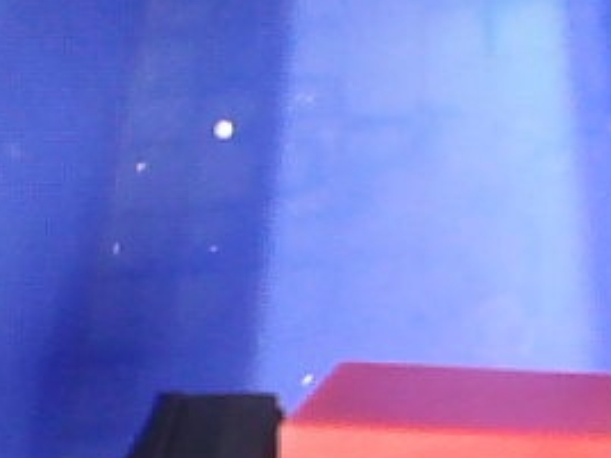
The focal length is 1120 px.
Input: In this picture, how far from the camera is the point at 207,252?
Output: Close to 43.1cm.
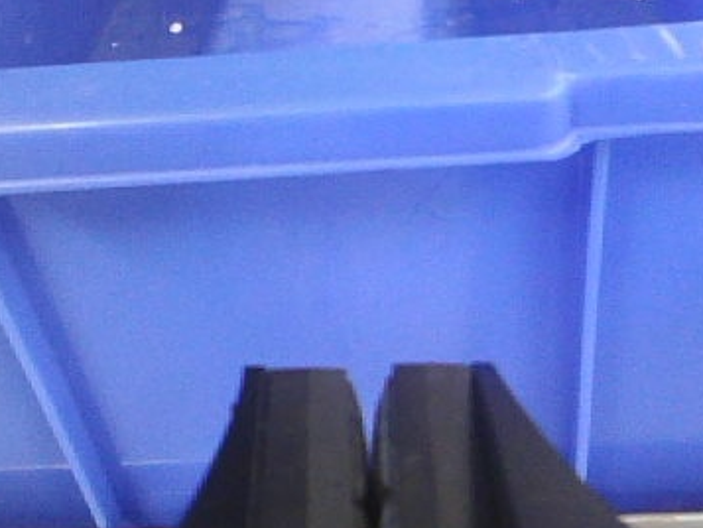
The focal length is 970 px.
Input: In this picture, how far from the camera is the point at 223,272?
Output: Close to 22.6cm.
